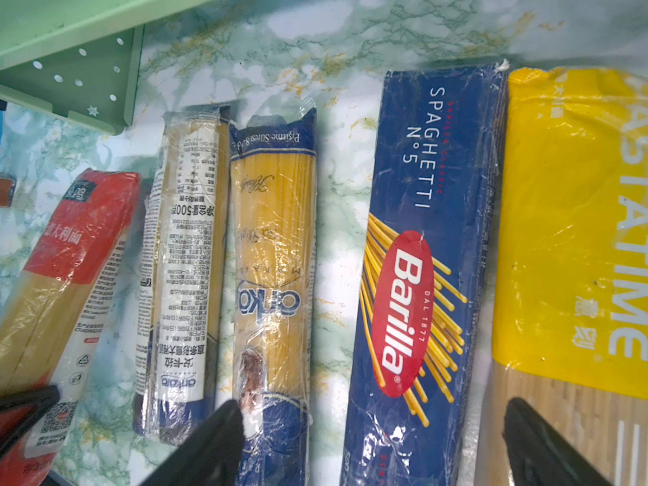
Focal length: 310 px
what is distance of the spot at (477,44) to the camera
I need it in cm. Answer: Roughly 19.3 centimetres.
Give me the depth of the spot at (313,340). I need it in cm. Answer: Roughly 24.3 centimetres.
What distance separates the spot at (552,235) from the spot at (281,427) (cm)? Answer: Roughly 19.8 centimetres.
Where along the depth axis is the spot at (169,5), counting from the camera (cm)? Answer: Roughly 15.7 centimetres.
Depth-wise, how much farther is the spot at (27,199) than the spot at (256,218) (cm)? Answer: Roughly 26.3 centimetres.
